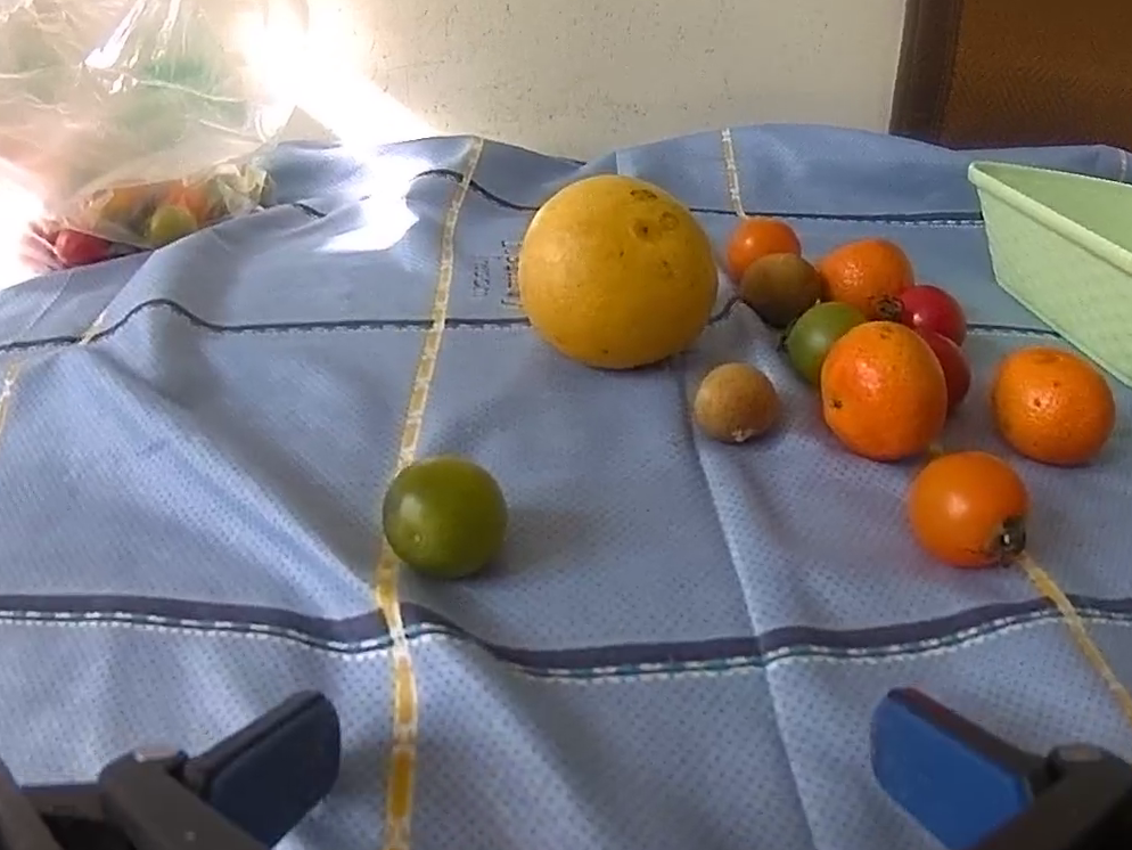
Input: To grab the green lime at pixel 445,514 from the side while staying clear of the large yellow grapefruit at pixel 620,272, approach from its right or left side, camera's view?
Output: left
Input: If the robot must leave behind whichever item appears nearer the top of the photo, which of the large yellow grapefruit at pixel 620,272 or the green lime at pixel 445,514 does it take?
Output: the green lime
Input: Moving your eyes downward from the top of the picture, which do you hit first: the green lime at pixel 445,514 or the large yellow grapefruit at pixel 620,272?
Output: the large yellow grapefruit
